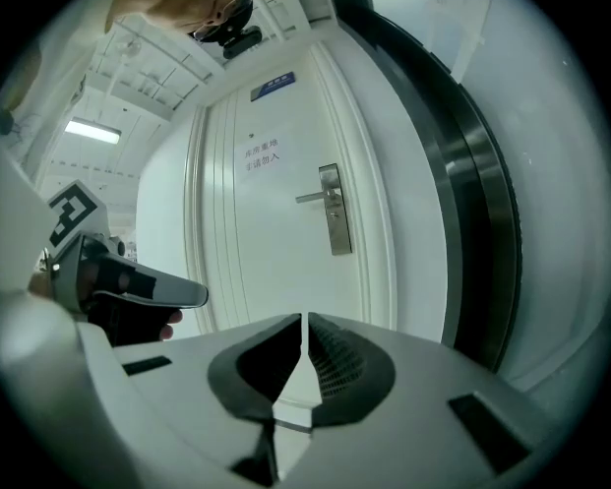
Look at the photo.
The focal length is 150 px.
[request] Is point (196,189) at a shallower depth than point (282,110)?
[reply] Nope.
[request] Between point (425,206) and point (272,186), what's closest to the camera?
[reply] Point (425,206).
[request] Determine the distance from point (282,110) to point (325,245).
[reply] 0.690 m.
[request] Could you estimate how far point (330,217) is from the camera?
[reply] 0.519 m.
